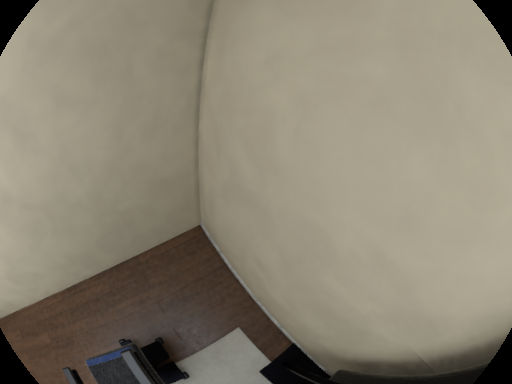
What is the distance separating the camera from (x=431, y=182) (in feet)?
0.760

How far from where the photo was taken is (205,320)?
3.951 feet

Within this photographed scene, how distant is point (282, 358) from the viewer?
3.426ft

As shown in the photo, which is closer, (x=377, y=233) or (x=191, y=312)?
(x=377, y=233)

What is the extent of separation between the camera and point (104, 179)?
74.6 cm

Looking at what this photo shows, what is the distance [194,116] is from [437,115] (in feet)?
3.490

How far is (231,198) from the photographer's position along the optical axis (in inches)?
38.66

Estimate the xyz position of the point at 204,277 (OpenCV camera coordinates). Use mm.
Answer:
(-489, 812, 1474)

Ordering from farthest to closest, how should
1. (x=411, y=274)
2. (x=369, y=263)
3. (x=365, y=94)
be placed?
(x=369, y=263) → (x=411, y=274) → (x=365, y=94)

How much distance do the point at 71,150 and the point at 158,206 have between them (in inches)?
31.73

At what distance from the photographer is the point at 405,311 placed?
0.326 m

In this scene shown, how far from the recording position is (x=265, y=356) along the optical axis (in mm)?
1055

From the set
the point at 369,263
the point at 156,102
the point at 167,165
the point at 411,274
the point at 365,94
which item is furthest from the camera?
the point at 167,165

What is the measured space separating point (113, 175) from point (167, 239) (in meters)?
1.019

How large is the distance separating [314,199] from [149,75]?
2.875 feet

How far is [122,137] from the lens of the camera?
2.258 ft

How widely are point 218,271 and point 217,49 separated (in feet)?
5.624

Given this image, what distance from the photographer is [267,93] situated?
1.633 ft

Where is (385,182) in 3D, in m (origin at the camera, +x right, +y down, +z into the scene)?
(0.298, -0.022, 0.325)

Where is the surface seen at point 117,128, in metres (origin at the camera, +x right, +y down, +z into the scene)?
(-0.689, -0.316, 0.636)

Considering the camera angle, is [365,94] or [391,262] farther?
[391,262]

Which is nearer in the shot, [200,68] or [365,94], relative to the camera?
[365,94]

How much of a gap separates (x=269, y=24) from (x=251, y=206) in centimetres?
75.8
